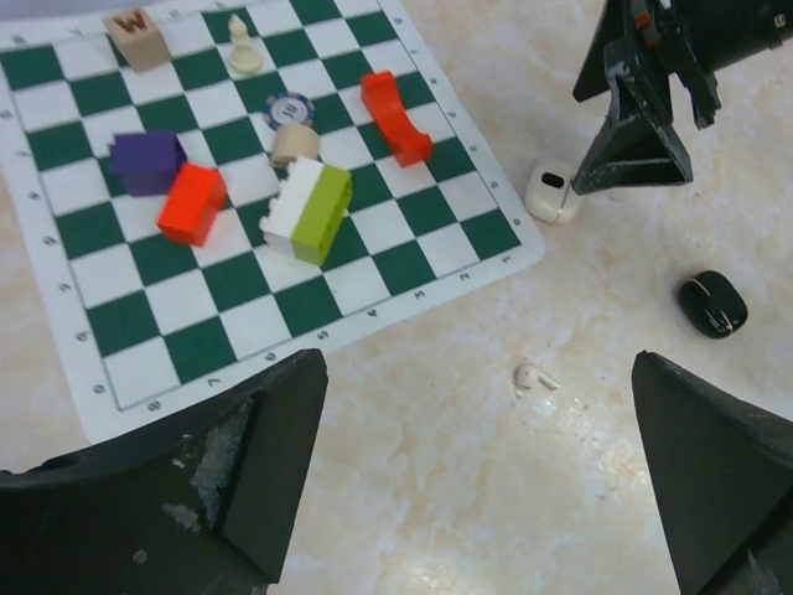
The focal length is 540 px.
**How far is it, along the gripper's heading, from the fingertips to the white earbud @ [533, 376], in millimetres?**
120 mm.

**Find the left/right offset of the white earbud @ [533, 376] relative to the tips of the gripper. Measure in millimetres.**
Right 41 mm.

